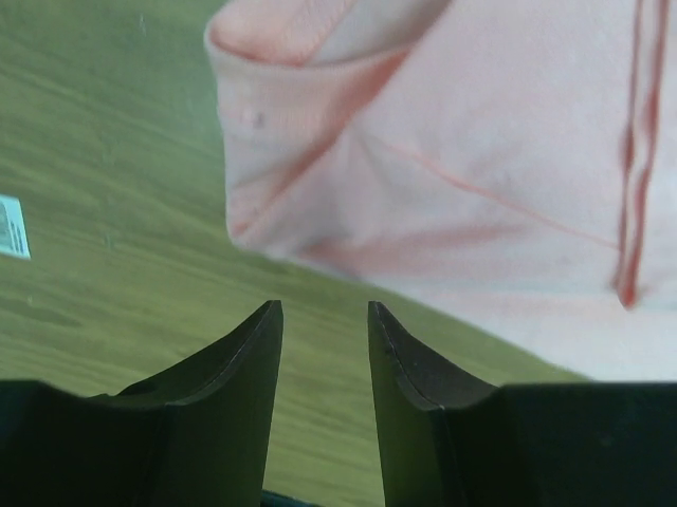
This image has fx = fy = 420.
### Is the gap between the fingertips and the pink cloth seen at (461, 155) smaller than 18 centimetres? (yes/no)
yes

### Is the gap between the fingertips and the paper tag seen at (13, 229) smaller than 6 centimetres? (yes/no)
no

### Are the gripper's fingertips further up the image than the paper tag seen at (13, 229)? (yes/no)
no

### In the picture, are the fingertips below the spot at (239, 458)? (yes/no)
no

